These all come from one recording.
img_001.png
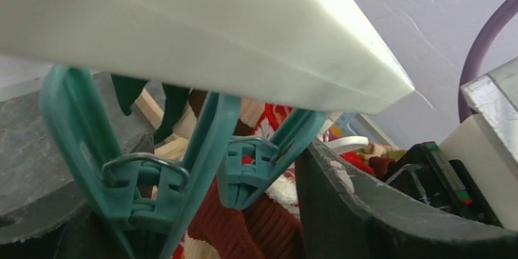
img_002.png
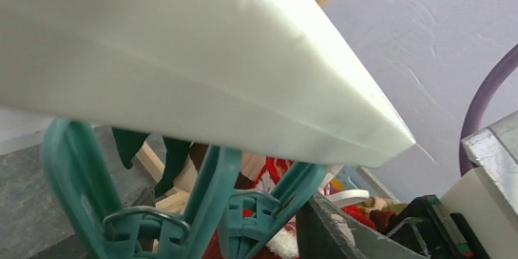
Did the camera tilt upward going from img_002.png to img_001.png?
no
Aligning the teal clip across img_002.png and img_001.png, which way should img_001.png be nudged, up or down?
down
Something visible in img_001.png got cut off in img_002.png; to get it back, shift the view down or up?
down
